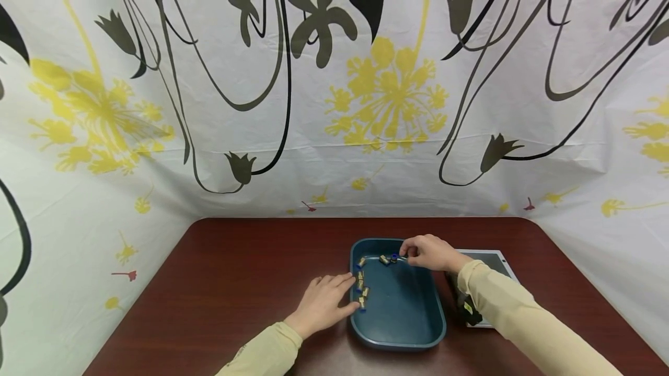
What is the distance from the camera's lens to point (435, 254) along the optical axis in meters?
0.435

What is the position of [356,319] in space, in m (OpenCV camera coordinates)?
(0.055, 0.291, 0.494)

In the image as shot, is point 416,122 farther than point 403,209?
No

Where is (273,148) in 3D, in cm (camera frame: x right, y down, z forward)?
(-12.1, -9.5, 54.3)

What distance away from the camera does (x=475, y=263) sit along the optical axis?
1.277 ft

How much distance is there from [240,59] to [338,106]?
19.3 cm

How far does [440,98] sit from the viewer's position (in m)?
0.485

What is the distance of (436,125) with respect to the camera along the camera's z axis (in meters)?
0.517

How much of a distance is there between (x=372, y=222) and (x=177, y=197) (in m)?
0.548

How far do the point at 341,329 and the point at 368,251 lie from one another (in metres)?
0.189

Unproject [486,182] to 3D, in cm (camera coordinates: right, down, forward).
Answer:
(39.9, -1.5, 63.3)

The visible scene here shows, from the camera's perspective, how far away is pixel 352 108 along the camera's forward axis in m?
0.497

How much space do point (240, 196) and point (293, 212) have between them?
15.7 cm

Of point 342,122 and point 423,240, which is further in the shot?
point 342,122

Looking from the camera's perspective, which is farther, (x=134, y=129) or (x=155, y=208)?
(x=155, y=208)

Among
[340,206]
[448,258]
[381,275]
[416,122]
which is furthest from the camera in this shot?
[340,206]

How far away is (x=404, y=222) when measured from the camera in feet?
2.442

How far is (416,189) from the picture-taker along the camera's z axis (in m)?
0.643

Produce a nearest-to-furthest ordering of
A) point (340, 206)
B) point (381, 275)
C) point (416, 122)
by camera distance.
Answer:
point (416, 122), point (381, 275), point (340, 206)

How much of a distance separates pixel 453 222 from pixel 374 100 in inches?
19.09

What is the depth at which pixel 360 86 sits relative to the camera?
1.531 ft

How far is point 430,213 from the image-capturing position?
2.317 ft

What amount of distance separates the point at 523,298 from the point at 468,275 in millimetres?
69
